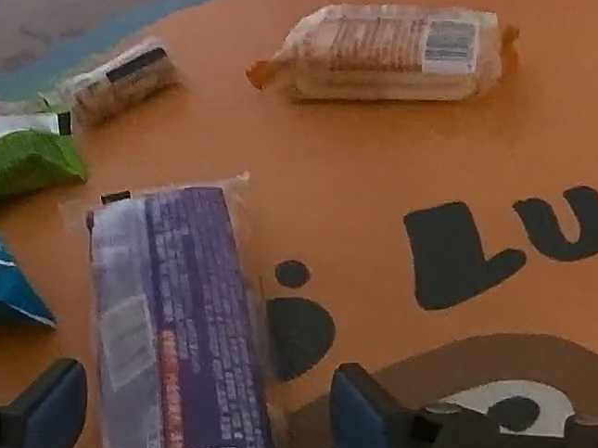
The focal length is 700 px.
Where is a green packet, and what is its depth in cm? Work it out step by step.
Pixel: (22, 153)
Edge pixels: (0, 117), (26, 194)
Size in pixels = sqrt((26 - 0)^2 + (194 - 117)^2) = 81 px
True size ≈ 3.4 cm
Distance = focal length * true size / size in pixels = 700 * 3.4 / 81 = 29.4 cm
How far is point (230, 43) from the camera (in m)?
0.346
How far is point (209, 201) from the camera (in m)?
0.172
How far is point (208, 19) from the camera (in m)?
0.376
